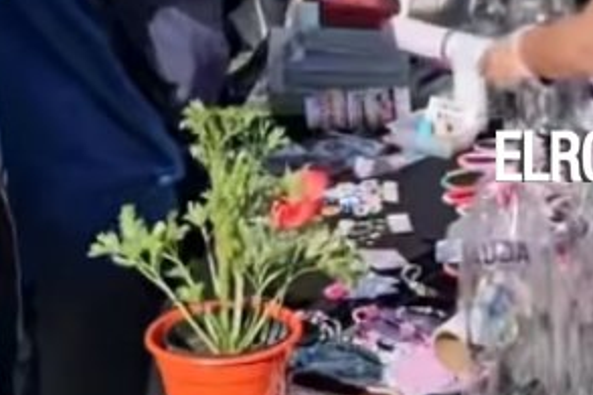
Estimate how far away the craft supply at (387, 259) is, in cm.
222.9
